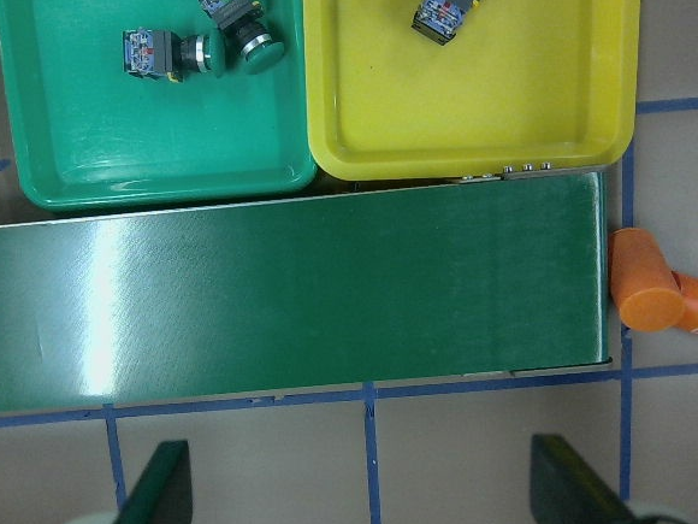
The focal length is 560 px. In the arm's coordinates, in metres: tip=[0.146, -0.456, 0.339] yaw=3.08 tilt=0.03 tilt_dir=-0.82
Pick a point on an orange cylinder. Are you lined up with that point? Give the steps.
Orange cylinder: pixel (648, 299)
Where the gripper would land: (338, 290)
Error right in the image ≈ 0.234 m
Error up in the image ≈ -0.012 m
Image right, in the arm's axes = (cos(yaw), sin(yaw)) = (cos(3.08), sin(3.08)) = (-0.998, 0.062)
Image up, in the arm's axes = (-sin(yaw), cos(yaw)) = (-0.062, -0.998)
Move = error right × image right + error up × image up = 0.234 × (-0.998, 0.062) + (-0.012) × (-0.062, -0.998) = (-0.233, 0.026) m
New position = tip + move = (0.146, -0.456) + (-0.233, 0.026) = (-0.087, -0.430) m
Length of the move = √((-0.233)² + 0.026²) = 0.234 m
Lined up (within 0.02 m)? 0.234 ≥ 0.02, so no
